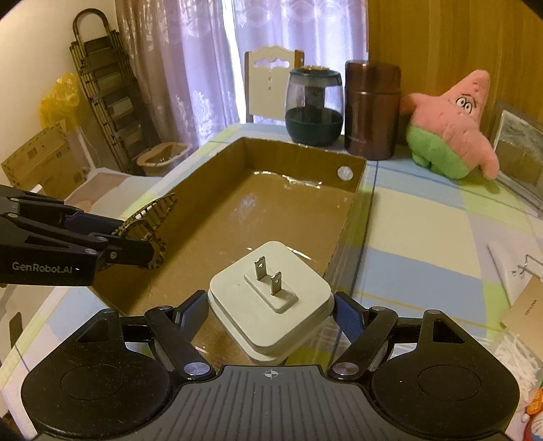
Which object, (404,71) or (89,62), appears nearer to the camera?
(404,71)

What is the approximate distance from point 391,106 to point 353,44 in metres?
0.967

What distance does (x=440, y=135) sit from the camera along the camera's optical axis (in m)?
0.347

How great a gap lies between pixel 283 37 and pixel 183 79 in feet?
2.537

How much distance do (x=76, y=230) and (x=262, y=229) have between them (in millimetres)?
229

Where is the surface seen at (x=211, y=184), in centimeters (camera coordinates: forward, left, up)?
(37.1, 8.9, 7.6)

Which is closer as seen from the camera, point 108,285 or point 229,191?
point 108,285

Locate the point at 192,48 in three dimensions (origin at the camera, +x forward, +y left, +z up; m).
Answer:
(1.262, 0.502, 1.207)

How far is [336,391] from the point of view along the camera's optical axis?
0.162 feet

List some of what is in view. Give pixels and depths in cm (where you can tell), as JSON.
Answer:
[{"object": "clip", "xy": [153, 221]}, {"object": "open cardboard box", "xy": [300, 212], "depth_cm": 35.7}, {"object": "white plug adapter", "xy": [268, 299], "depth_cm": 11.8}]

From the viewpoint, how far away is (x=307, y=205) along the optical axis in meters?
0.365

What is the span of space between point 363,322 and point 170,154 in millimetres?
2005

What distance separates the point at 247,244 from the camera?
0.318 meters

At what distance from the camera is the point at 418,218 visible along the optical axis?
1.086 ft

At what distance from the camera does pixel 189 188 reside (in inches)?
13.08

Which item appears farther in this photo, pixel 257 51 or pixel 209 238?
pixel 257 51

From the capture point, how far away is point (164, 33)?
47.91 inches

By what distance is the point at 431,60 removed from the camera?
346 millimetres
